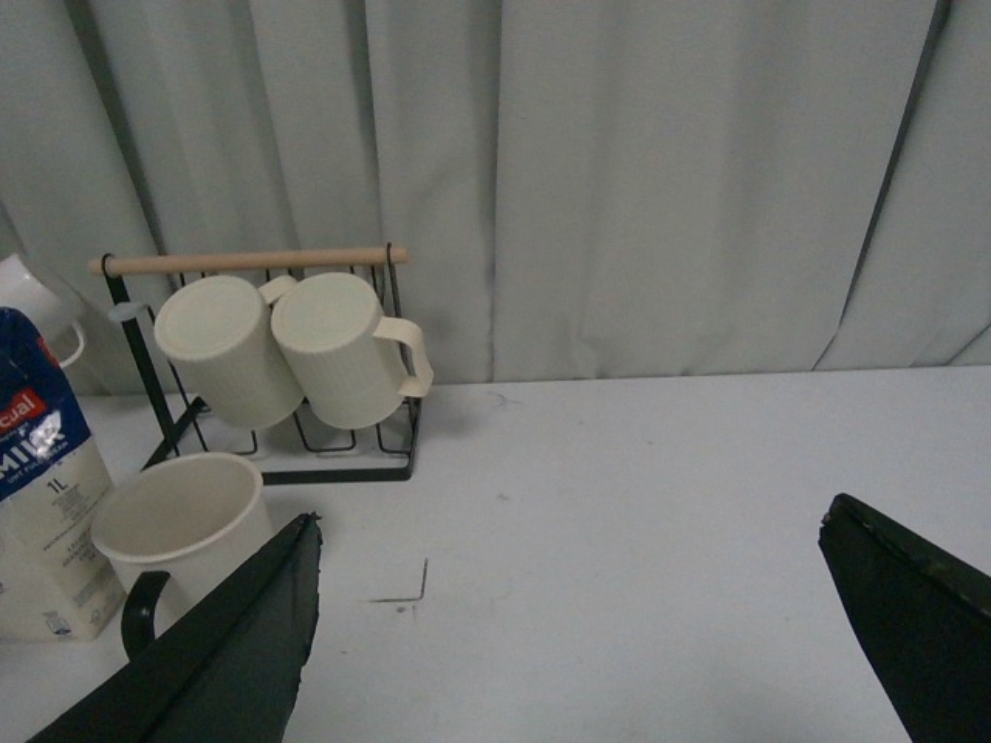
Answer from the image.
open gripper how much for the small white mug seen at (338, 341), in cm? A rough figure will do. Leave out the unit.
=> 8
